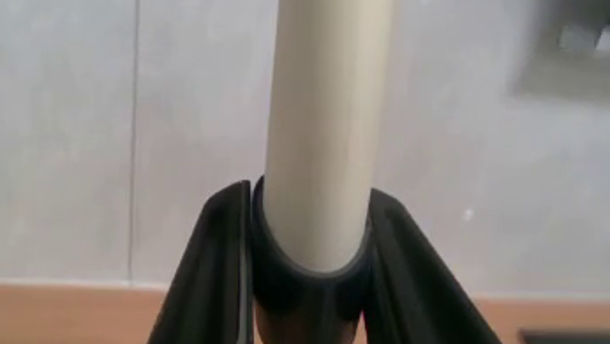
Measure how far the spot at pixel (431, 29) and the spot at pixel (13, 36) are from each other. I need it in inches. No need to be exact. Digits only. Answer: 16
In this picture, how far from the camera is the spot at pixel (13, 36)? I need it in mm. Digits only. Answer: 519
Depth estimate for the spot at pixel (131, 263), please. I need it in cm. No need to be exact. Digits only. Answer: 66
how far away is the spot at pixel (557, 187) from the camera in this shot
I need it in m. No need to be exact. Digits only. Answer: 0.73
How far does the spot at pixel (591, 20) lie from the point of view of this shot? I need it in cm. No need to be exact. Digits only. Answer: 63
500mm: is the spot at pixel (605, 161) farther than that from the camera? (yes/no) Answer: Yes.
